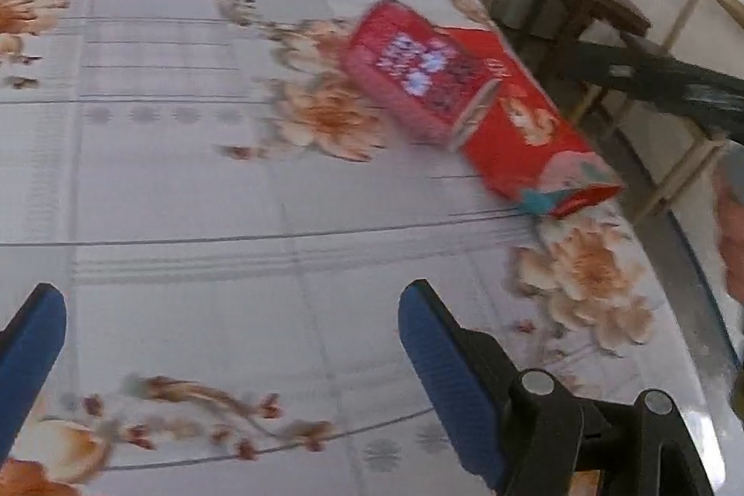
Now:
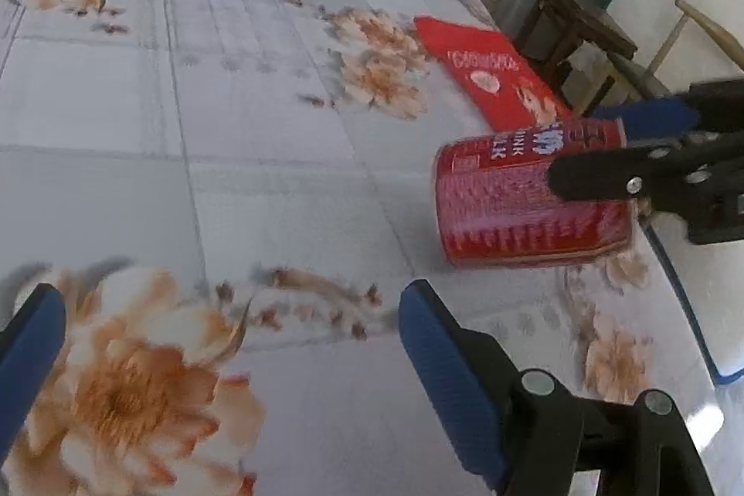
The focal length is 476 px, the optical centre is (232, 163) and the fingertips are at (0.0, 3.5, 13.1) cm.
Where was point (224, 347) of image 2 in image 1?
[88, 465]
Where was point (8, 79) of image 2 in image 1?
out of view
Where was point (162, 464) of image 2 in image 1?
out of view
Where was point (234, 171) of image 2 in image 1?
[126, 255]
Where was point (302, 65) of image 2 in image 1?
[233, 104]
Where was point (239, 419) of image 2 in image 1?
out of view
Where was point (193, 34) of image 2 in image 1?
[111, 78]
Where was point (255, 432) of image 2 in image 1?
out of view
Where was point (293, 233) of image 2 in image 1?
[185, 331]
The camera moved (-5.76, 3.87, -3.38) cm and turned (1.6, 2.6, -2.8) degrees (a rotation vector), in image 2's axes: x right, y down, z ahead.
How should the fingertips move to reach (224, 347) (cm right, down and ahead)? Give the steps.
Same point in image 1: (88, 465)
Lens distortion: too large to triangulate
Depth ≈ 16.2 cm
Right of the camera ≈ -0.3 cm
Down from the camera ≈ 6.6 cm
From the fingertips = (right, down, depth) − fingertips = (-0.3, 6.6, 16.2) − (0.0, 3.5, 13.1) = (-0.3, 3.1, 3.1) cm
Between the fingers? no
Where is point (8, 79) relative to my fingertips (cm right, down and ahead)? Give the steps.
Same point in image 1: out of view, so can't triangulate
Depth ≈ 23.3 cm
Right of the camera ≈ -12.1 cm
Down from the camera ≈ -4.5 cm
From the fingertips = (right, down, depth) − fingertips = (-12.1, -4.5, 23.3) − (0.0, 3.5, 13.1) = (-12.1, -8.0, 10.2) cm
Between the fingers? no
